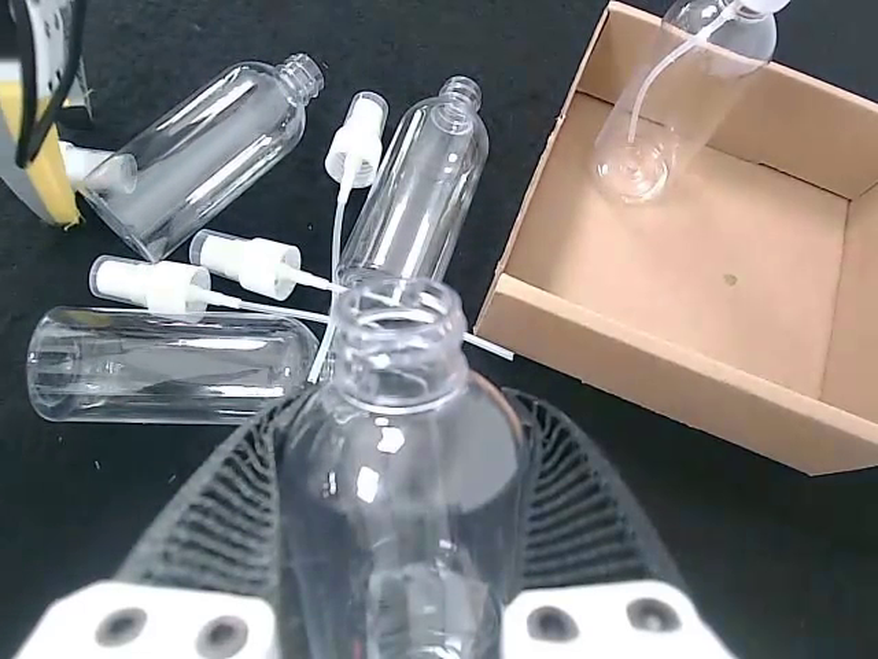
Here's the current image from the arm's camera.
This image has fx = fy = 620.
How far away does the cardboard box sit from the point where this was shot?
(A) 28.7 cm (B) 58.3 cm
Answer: (A)
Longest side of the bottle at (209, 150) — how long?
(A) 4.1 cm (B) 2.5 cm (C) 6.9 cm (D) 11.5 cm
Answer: (D)
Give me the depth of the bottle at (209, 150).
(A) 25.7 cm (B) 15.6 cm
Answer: (A)
